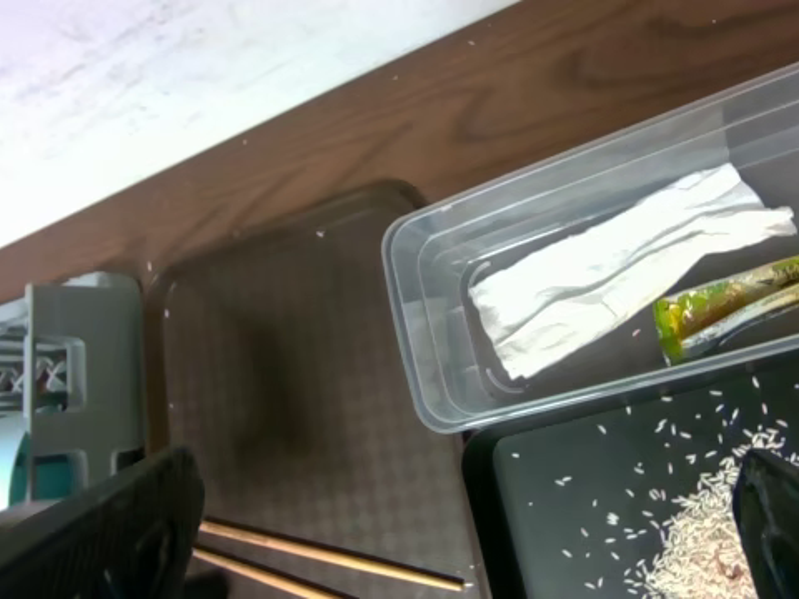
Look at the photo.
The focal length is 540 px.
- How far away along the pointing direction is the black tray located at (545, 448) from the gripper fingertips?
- around 0.228 meters
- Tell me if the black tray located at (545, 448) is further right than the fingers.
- yes
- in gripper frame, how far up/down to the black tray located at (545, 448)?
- down: 0.182 meters
